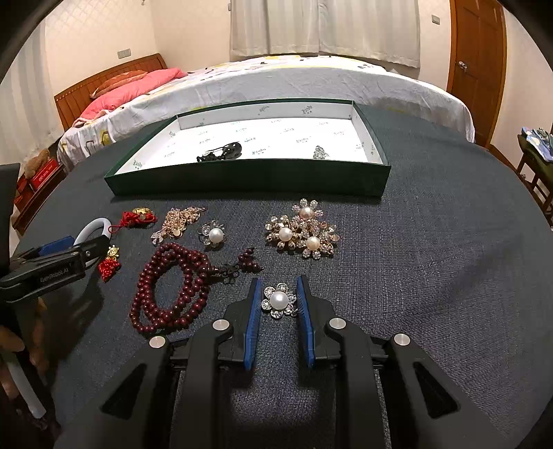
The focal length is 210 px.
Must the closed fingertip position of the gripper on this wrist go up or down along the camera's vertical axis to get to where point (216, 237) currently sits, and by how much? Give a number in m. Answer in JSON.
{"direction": "up", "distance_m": 0.033}

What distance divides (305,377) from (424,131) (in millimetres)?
422

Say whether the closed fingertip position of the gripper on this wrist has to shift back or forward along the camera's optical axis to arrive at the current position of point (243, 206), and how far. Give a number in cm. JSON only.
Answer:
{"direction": "forward", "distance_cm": 5.2}

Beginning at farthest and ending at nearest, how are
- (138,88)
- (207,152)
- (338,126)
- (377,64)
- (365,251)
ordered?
(377,64) → (138,88) → (338,126) → (207,152) → (365,251)

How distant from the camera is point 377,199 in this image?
0.570 ft

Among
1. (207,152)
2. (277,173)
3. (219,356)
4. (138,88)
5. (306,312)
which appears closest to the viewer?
(219,356)

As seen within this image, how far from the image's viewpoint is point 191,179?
18.6cm

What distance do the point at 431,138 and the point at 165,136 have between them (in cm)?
46.5

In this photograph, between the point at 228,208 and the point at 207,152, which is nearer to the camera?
the point at 228,208

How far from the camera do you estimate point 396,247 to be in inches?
5.45

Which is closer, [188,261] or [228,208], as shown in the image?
[188,261]

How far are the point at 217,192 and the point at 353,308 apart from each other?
0.156 m

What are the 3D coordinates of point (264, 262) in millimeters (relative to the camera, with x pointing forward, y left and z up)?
(142, 10, -21)

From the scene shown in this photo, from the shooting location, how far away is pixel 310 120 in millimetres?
302

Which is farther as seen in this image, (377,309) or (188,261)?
(188,261)

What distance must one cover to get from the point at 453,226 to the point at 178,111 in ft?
2.420

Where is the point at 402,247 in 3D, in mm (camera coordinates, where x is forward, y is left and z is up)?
(138, -90, -12)

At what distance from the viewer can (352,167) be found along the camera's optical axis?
0.155 metres

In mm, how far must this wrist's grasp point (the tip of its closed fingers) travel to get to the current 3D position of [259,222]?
60

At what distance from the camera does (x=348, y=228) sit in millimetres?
155

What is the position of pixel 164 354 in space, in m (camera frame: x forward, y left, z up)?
(0.057, 0.041, -0.044)

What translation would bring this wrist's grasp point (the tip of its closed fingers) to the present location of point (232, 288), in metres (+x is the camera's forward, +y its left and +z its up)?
(0.002, 0.031, 0.000)

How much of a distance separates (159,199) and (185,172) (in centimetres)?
5.3

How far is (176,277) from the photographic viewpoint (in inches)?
5.46

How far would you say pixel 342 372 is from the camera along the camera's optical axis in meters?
0.055

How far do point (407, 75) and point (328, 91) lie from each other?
5.378 ft

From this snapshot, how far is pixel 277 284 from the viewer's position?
130mm
